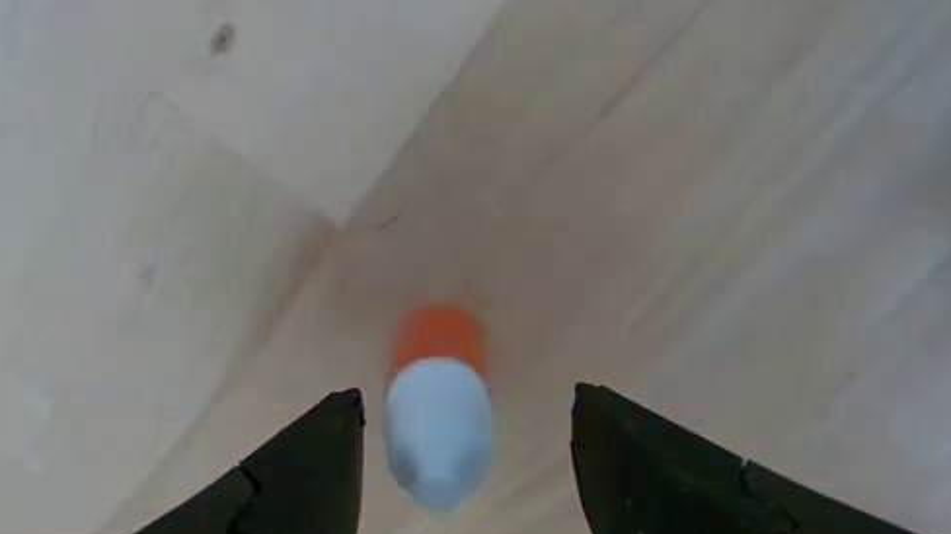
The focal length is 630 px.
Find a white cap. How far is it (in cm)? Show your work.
Pixel: (437, 404)
Endpoints: (438, 357), (438, 511)
Size in pixels = 511 − 357 = 154 px
Real size ≈ 2.6 cm
Depth = focal length × real size / size in pixels = 630 × 2.6 / 154 = 10.6 cm
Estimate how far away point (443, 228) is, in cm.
12.8
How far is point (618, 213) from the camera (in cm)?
12.5
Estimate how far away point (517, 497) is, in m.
0.146
